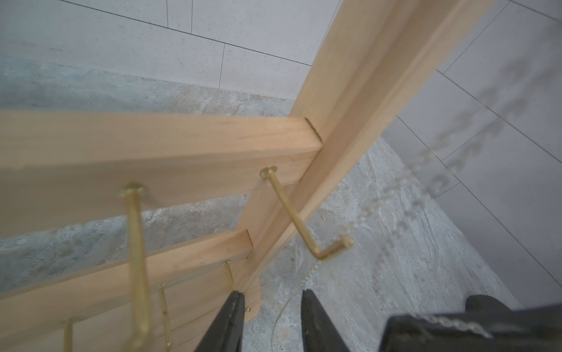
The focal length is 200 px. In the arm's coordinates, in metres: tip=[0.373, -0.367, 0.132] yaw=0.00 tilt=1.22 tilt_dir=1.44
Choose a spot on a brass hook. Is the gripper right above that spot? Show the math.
Brass hook: pixel (270, 172)
Where the gripper would land: (228, 331)
Offset right in the picture ≈ -0.019 m, after correcting for the viewing angle (in raw pixels, the point is right of the landing spot)
Offset up in the picture ≈ 0.025 m
Picture right, in the arm's axes = (cos(yaw), sin(yaw)) = (cos(0.00), sin(0.00)) = (1.000, 0.000)
Picture up, in the arm's axes = (-sin(yaw), cos(yaw)) = (0.000, 1.000)
Move = offset right × picture right + offset up × picture up = -0.019 × (1.000, 0.000) + 0.025 × (0.000, 1.000) = (-0.019, 0.025) m
Target = tip + move = (0.373, -0.367) + (-0.019, 0.025) = (0.354, -0.342) m
Length of the move = √((-0.019)² + 0.025²) = 0.031 m
Lined up (within 0.02 m)? 0.031 ≥ 0.02, so no
